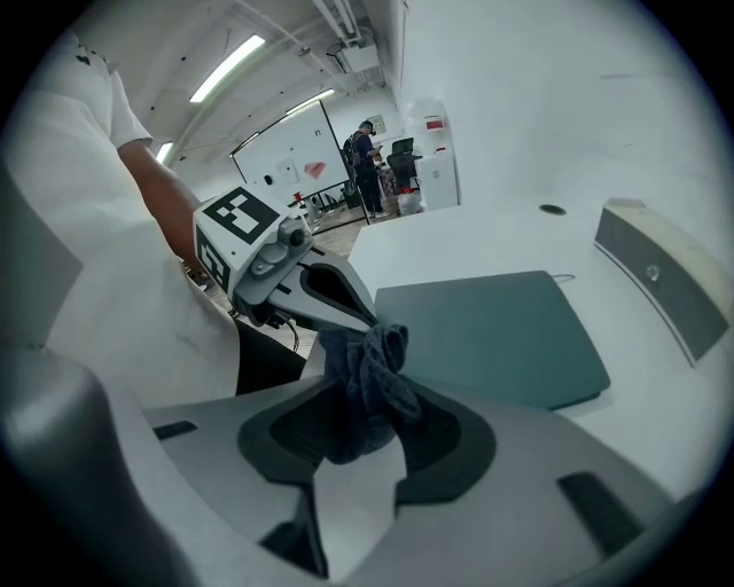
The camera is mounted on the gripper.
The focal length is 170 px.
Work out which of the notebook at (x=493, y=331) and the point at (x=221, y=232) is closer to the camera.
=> the point at (x=221, y=232)
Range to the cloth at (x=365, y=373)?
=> approximately 9.0 cm
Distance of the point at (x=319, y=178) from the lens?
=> approximately 161.5 cm
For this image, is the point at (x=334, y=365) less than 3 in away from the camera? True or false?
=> false
